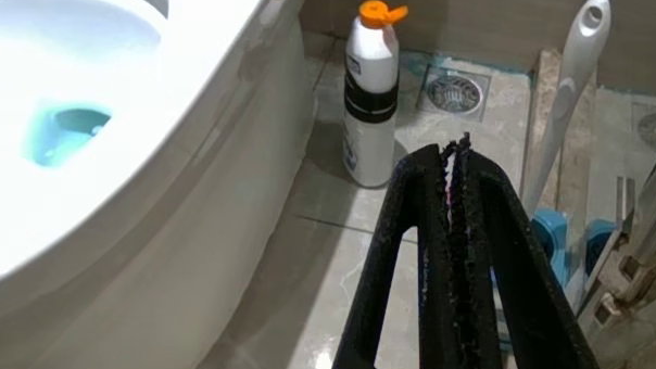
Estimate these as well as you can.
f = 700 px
[request] What's the distance to the toilet bowl at pixel (4,9) from the camera position? Use mm.
[reply] 672 mm
[request] Could you figure out which of the point at (534,67) and the white bottle at pixel (370,102) is farther away?
[reply] the point at (534,67)
[request] What depth would a depth sensor at the camera report for the point at (347,174)? Use mm.
[reply] 967 mm
[request] Looking at this photo, is the point at (316,205) or the point at (115,183) farther from where the picture was taken?
[reply] the point at (316,205)
[request] What depth does the camera see the point at (453,48) at? Use mm.
[reply] 1105 mm
[request] From the camera's point of view, is the point at (59,51) or the point at (471,107) farther away?
[reply] the point at (471,107)
[request] The toilet bowl at pixel (4,9) is how far from the white bottle at pixel (370,102)? Use mm.
[reply] 386 mm
[request] What's the length of the vector from the point at (453,48) to the point at (115,183)? Use mm.
[reply] 772 mm
